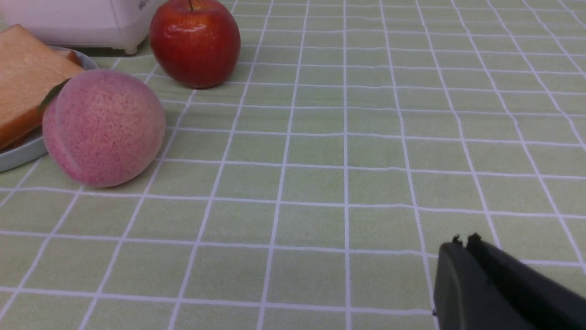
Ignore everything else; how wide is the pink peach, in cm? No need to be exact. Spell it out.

eight centimetres

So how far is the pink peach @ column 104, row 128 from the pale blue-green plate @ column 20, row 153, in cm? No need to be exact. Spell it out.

ten centimetres

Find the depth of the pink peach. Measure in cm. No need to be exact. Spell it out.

twenty-six centimetres

